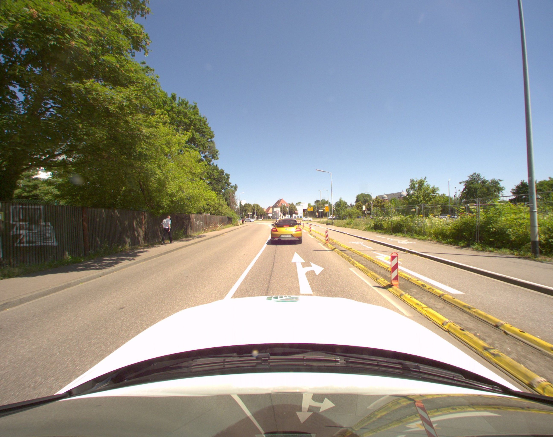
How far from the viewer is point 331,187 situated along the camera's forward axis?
3284cm

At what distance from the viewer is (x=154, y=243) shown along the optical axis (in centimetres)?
1275

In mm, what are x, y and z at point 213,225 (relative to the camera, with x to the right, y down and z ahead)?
(-8242, 1017, 25645)

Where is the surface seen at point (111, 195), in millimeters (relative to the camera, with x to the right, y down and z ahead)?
(-11403, -1445, 13951)

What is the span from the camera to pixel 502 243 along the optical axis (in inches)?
305

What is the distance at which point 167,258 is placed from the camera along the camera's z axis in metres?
8.65

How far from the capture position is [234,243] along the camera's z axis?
1315 centimetres

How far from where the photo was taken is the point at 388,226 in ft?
52.3

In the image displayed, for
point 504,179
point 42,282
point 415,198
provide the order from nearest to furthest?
1. point 42,282
2. point 415,198
3. point 504,179

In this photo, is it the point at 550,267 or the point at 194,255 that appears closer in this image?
the point at 550,267

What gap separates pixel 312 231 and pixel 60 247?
1772 cm

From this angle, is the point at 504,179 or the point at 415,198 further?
the point at 504,179

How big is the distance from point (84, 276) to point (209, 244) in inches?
300

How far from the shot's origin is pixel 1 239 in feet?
18.8

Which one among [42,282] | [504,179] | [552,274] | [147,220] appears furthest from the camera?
[504,179]

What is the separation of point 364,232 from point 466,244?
8643mm

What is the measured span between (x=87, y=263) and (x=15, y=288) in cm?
281

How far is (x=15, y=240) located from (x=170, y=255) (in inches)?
175

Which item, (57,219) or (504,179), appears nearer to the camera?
(57,219)

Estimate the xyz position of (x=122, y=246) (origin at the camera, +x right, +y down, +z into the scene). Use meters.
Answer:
(-7.95, 1.45, 10.45)

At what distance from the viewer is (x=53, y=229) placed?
23.5 feet

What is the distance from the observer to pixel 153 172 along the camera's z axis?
27.8 ft

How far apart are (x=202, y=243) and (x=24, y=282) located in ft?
28.6
